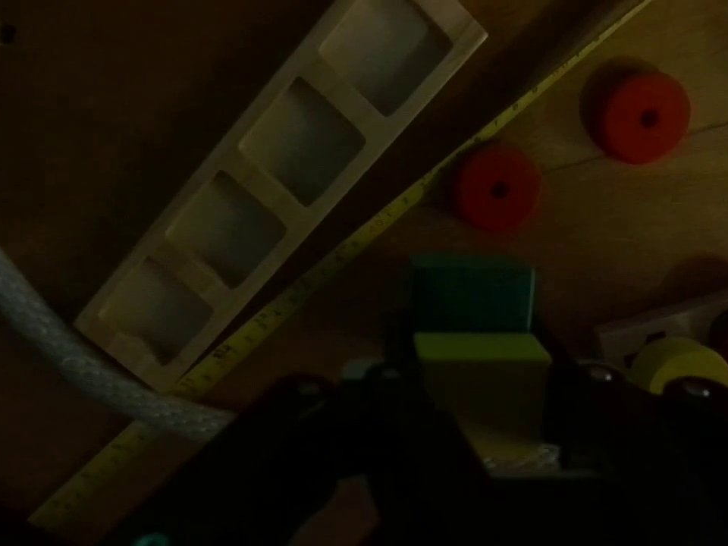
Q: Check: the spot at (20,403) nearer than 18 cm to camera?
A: No.
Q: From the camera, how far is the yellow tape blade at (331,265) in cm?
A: 25.6
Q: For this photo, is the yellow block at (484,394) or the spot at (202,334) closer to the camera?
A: yellow block at (484,394)
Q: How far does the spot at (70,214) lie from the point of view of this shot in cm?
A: 25.6
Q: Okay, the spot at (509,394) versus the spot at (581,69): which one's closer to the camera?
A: spot at (509,394)
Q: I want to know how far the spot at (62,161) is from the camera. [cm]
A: 25.0
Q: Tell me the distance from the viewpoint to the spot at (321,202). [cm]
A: 24.0
